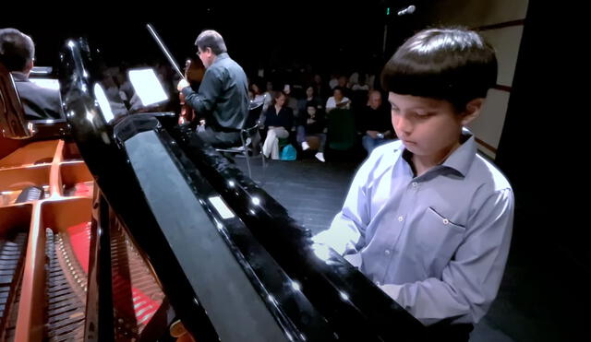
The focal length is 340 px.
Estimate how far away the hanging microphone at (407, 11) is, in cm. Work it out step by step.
Edge pixels: (398, 15), (415, 6)
Real size across the view ≈ 23.6 cm
Apparent size = √((415 - 398)² + (15 - 6)²) = 19 px
Distance from the camera = focal length · real size / apparent size = 340 · 23.6 / 19 = 422.3 cm
